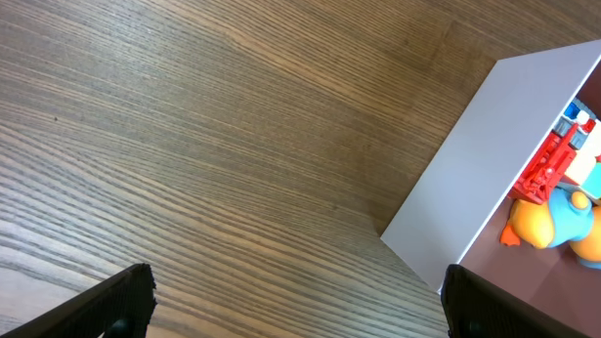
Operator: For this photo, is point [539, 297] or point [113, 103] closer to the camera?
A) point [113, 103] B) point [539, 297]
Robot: A)
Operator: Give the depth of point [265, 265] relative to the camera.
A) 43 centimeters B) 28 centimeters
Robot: B)
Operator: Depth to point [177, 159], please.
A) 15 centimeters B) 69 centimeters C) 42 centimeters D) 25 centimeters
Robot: D)
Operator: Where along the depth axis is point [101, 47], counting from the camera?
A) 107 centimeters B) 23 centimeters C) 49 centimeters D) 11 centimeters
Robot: B)
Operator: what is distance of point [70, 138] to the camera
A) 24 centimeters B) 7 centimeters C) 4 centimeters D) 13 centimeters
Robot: A)
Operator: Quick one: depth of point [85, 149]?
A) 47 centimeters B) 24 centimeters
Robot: B)
